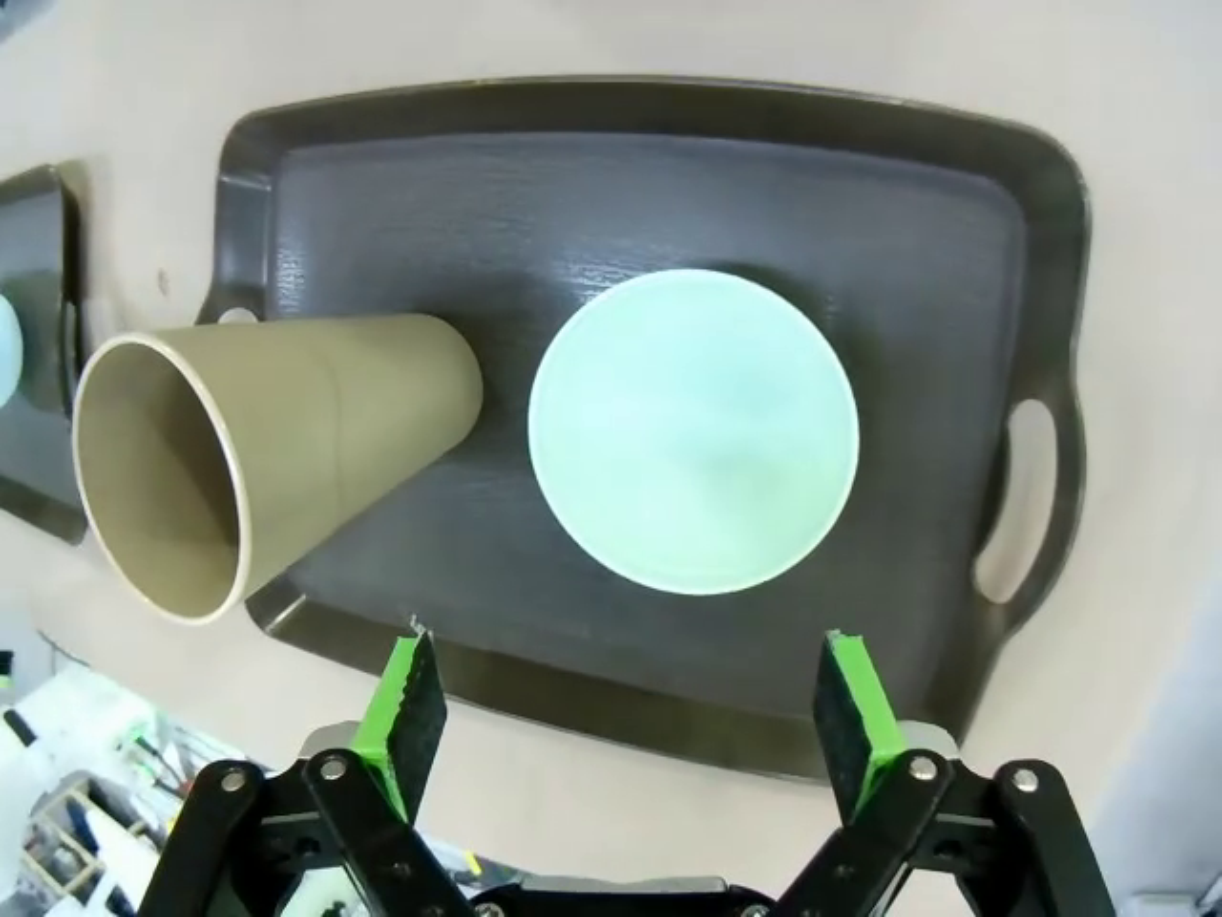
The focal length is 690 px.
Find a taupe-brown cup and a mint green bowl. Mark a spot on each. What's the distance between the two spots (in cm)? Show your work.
Taupe-brown cup: at (249, 459), depth ~ 15.7 cm
Mint green bowl: at (690, 430), depth ~ 27.7 cm
Offset across the image ~ 12.2 cm
Depth offset = 27.7 - 15.7 = 12.0 cm
Distance = sqrt(offset across the image**2 + depth offset**2) = sqrt(12.2**2 + 12.0**2) = 17.1 cm
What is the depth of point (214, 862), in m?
0.07
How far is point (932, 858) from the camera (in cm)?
8.8
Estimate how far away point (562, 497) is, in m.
0.25
